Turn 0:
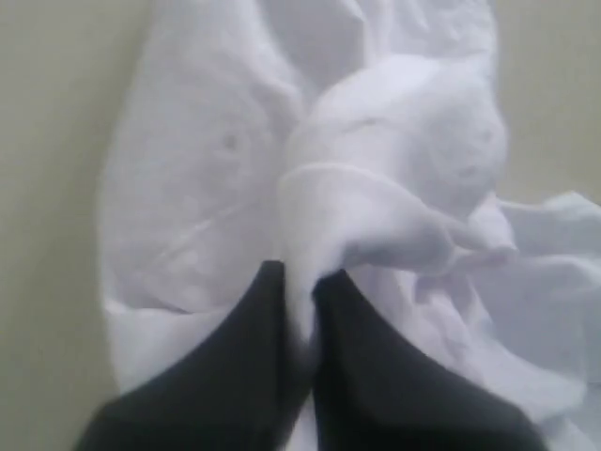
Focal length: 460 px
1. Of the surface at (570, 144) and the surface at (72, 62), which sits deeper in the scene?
the surface at (570, 144)
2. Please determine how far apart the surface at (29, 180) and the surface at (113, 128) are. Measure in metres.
0.050 meters
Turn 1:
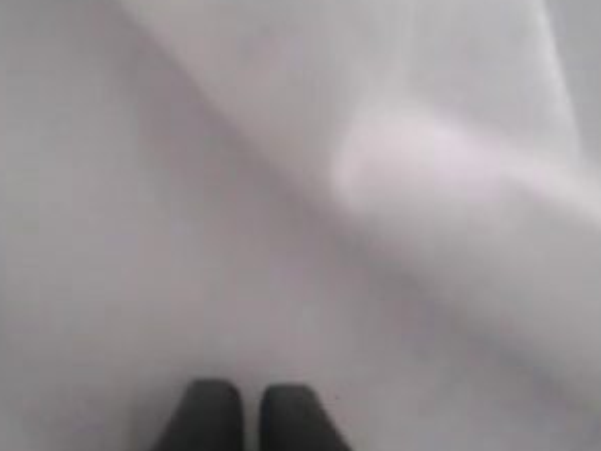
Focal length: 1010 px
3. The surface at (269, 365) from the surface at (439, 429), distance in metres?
0.027 meters
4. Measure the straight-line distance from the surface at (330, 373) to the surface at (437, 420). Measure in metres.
0.018 meters
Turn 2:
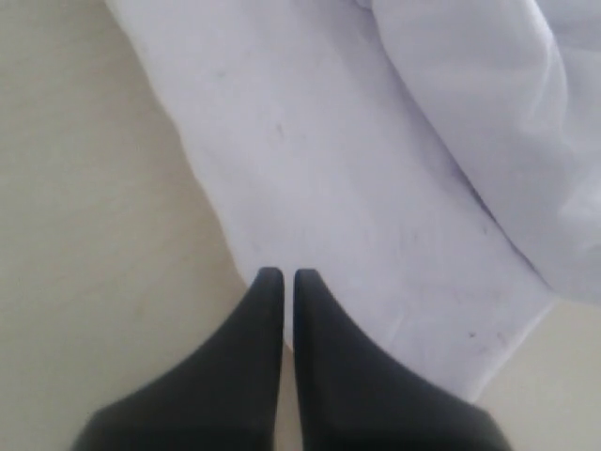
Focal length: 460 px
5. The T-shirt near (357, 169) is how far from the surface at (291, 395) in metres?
0.085 meters
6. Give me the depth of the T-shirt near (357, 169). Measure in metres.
0.179 meters
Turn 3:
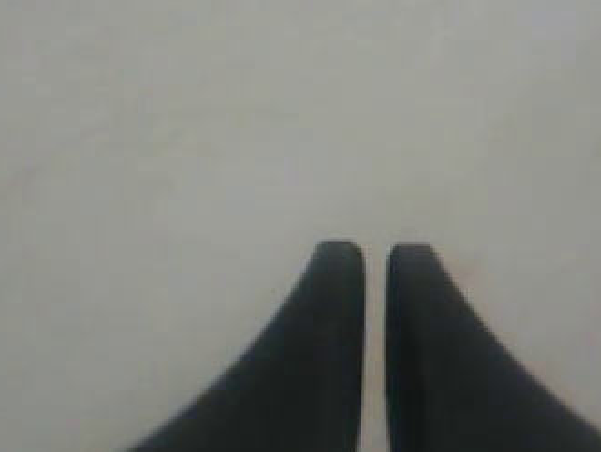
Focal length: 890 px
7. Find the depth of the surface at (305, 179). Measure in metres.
0.195 meters
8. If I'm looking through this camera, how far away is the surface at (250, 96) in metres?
0.191 meters
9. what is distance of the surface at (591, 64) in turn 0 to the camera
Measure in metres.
0.314 meters
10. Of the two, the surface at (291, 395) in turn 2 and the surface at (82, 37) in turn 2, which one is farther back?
the surface at (291, 395) in turn 2
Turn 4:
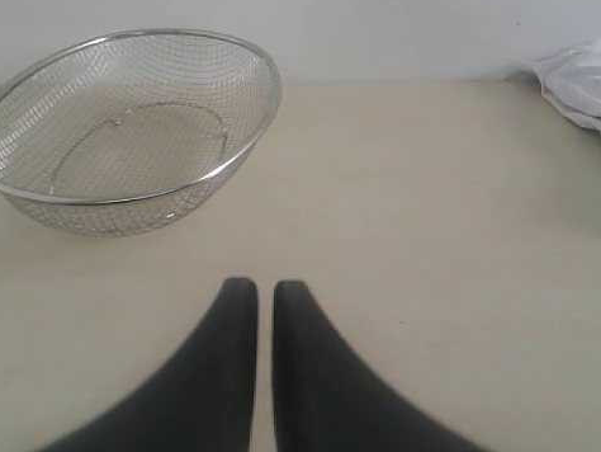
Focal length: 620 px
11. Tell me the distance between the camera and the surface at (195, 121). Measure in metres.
0.595 meters
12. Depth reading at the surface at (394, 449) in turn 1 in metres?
0.138 meters
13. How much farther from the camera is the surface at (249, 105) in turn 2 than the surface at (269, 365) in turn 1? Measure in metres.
0.027 meters
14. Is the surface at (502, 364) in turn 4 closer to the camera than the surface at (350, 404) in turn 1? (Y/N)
N
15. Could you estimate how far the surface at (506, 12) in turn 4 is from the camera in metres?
0.658 meters
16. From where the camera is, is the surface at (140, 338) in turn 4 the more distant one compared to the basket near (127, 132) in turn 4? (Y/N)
N
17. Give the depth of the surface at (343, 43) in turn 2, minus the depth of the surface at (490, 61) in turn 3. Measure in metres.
-0.032 meters
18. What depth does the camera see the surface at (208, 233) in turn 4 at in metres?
0.454 meters
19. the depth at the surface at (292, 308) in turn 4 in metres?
0.111 meters
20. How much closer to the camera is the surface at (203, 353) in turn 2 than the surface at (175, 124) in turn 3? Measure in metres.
0.104 meters
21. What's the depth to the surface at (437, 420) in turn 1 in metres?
0.141 meters
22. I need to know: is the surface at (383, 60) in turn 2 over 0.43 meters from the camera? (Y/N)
N
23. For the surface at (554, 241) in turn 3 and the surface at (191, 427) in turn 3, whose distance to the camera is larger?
the surface at (554, 241) in turn 3
